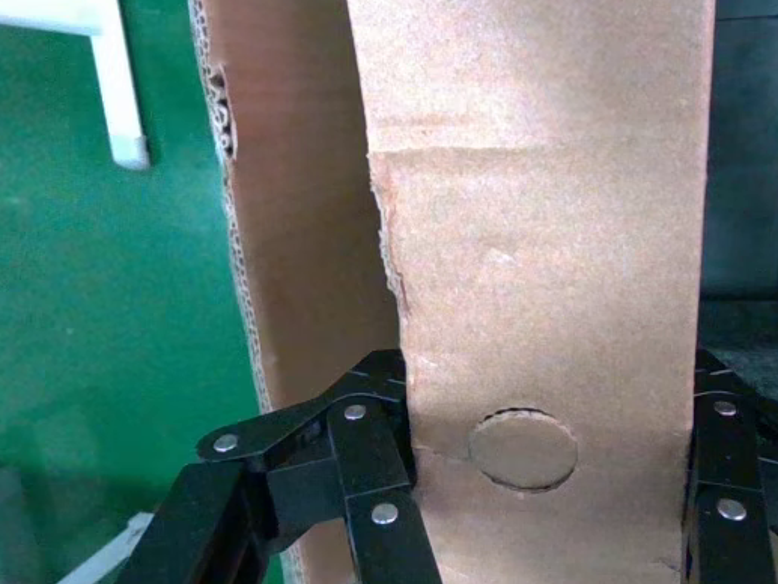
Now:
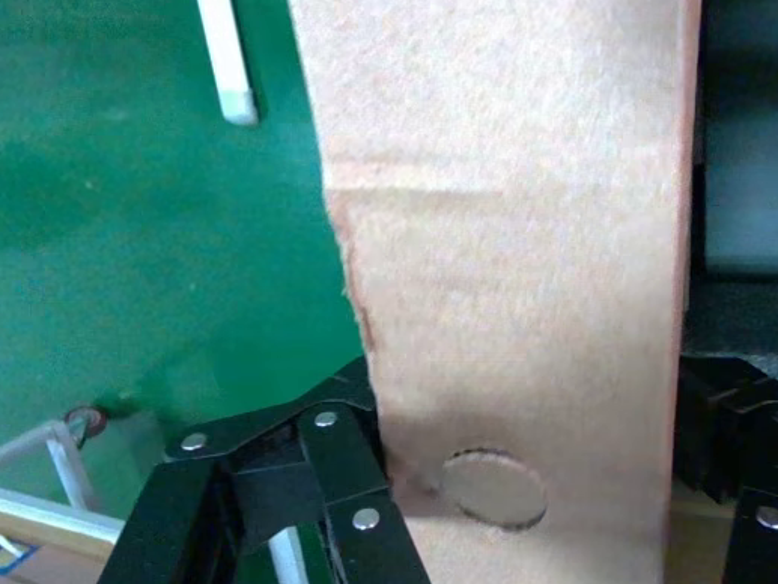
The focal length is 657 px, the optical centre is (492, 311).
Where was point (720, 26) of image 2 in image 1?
hidden
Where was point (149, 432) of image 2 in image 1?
[8, 490]
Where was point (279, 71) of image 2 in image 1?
[171, 120]
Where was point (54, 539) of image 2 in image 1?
out of view
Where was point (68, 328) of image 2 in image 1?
out of view
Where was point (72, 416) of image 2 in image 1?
out of view
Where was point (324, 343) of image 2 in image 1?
[214, 394]
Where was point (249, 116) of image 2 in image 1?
[140, 161]
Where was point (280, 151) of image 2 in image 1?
[172, 196]
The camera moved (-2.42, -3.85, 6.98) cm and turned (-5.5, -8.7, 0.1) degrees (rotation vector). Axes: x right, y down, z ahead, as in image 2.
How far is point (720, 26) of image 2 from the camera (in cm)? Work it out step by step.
In image 1: hidden, so can't triangulate
Depth ≈ 34.2 cm
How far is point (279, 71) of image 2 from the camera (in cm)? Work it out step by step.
In image 1: (171, 120)
Lens distortion: small
Without the rotation = (171, 120) rotated by (5.5, 8.7, -0.1) degrees = (279, 64)
Disparity in y = 64 - 71 = -7 px, too small to triangulate
Depth ≈ 112.8 cm
